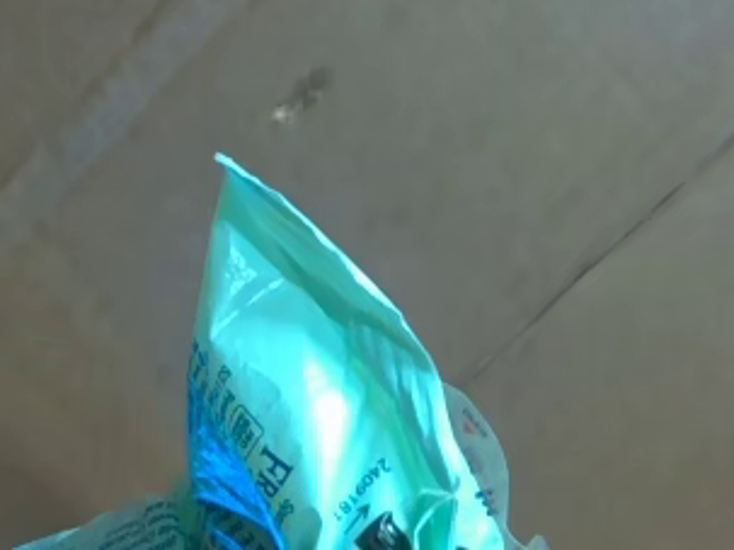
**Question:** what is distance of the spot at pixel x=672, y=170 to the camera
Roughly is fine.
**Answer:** ~0.23m

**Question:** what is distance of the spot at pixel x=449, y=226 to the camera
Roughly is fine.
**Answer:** ~0.24m

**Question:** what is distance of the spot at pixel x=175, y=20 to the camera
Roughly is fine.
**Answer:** ~0.23m

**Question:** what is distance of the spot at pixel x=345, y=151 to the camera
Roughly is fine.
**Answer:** ~0.24m

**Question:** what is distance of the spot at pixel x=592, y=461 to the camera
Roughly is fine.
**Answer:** ~0.25m

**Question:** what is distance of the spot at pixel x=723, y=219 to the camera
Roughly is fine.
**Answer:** ~0.24m

